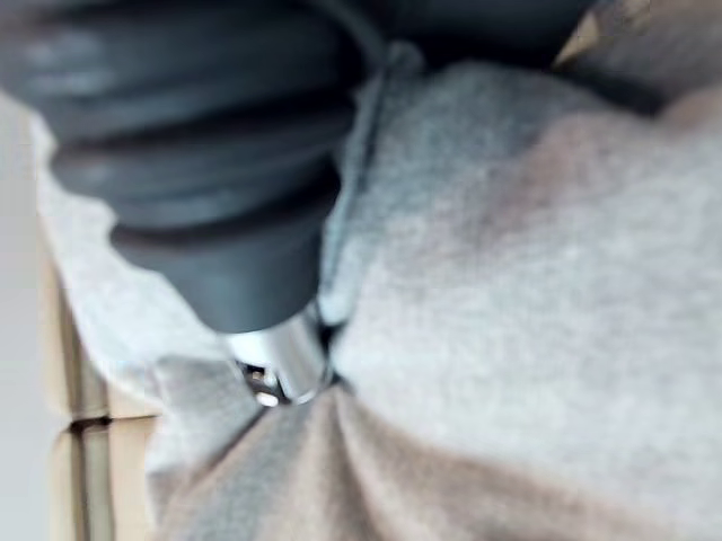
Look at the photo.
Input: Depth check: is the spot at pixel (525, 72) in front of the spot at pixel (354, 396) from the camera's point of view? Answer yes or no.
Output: Yes
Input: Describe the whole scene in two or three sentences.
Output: A dark, ribbed part tapering to a shiny metal tip points down into folds of soft, greyish fabric. The fabric fills most of the view and looks browner towards the bottom. Some pale tan, block-like shapes show at the lower left, and the picture is rather blurry.
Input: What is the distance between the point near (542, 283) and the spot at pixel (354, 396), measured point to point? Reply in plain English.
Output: Straight-line distance, the point near (542, 283) to the spot at pixel (354, 396): 5.0 cm.
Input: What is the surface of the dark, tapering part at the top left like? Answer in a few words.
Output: Ridged, with stacked rings
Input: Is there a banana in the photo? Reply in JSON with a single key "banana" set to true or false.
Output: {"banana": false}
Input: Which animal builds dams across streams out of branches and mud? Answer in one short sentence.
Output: Beavers build dams out of branches and mud.
